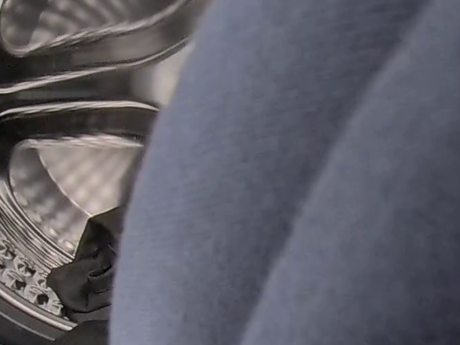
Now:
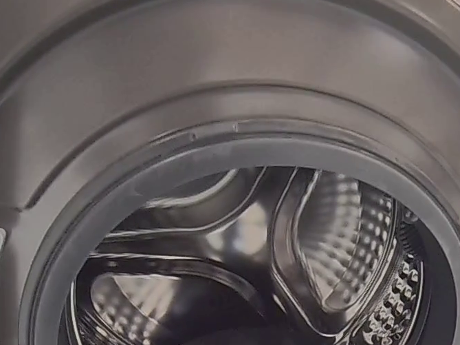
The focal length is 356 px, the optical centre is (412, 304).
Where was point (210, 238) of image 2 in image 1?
[158, 72]
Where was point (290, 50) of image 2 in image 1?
out of view
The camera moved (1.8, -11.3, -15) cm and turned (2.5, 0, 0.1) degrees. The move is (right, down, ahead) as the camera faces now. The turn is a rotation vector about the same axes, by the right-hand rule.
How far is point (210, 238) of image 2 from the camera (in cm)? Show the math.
In image 1: (158, 72)
Lens distortion: too large to triangulate
Estimated depth ≈ 40.8 cm
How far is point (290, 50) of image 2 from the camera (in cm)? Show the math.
In image 1: out of view, so can't triangulate
Estimated depth ≈ 13.8 cm
